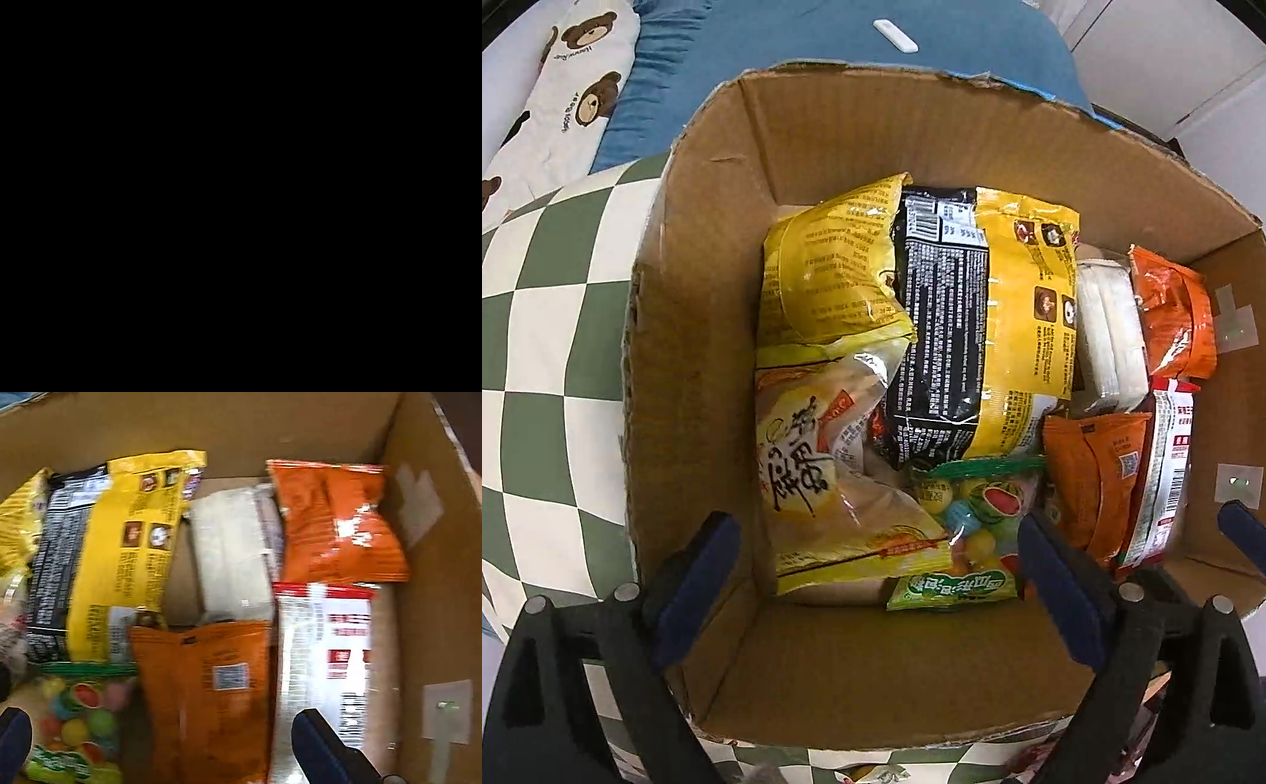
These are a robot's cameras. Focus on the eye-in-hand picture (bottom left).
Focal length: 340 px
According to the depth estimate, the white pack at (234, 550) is 8.0 in from the camera.
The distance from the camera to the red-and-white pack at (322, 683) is 7.2 in.
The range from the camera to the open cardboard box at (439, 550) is 6.5 in.
